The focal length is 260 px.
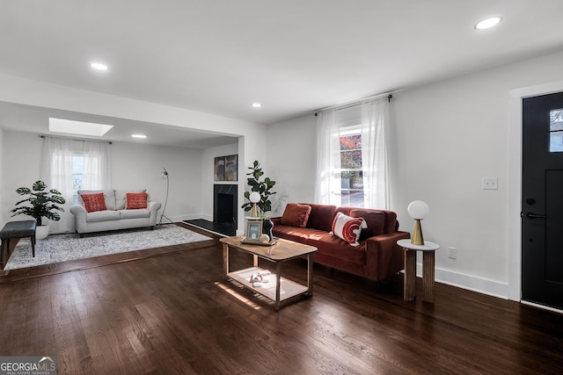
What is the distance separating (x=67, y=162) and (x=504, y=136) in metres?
7.97

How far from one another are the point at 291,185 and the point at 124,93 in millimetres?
3022

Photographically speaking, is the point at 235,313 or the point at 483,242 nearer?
the point at 235,313

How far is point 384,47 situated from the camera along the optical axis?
2.37 metres

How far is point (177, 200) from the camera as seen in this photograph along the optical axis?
7.85 meters

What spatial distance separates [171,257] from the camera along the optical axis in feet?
13.4

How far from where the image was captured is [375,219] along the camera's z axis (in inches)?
128

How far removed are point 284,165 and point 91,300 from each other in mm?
3577

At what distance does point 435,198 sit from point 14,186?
7843 millimetres

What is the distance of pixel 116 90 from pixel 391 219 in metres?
3.91

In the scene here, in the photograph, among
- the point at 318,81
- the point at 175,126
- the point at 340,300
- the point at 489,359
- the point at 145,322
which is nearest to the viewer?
the point at 489,359

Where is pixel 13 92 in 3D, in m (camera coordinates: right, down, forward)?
(-3.03, -1.08, 2.98)

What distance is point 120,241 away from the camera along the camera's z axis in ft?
16.5

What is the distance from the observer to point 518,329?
2.10 m

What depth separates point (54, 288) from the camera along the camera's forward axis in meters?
2.89

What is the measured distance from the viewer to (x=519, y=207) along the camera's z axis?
261 centimetres

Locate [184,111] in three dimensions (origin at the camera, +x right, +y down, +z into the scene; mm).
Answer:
(-1611, -1269, 4355)

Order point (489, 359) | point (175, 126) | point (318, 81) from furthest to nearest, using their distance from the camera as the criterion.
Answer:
point (175, 126)
point (318, 81)
point (489, 359)

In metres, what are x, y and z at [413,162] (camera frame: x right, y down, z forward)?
(1.69, -0.32, 3.37)

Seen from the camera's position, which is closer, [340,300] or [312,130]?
[340,300]

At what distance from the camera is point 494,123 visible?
2760 mm

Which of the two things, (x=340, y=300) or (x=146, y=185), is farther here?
(x=146, y=185)

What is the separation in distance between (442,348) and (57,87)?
189 inches
